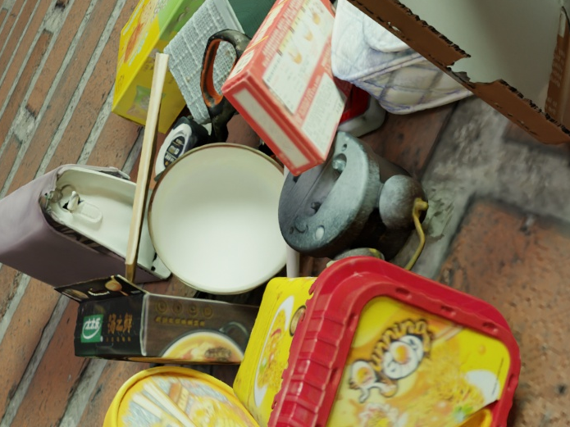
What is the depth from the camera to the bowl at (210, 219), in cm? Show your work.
Edge pixels: (217, 143), (217, 294)
Physical size across the line of sight: about 11.6 cm
Size in pixels = 294 - 143 = 151 px
Focal length: about 750 px
Depth = focal length * physical size / size in pixels = 750 * 11.6 / 151 = 57.6 cm
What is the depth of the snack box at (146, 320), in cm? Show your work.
Edge pixels: (60, 292), (258, 308)
Physical size across the line of sight: about 14.7 cm
Size in pixels = sqrt((258 - 60)^2 + (308 - 292)^2) = 199 px
Depth = focal length * physical size / size in pixels = 750 * 14.7 / 199 = 55.4 cm
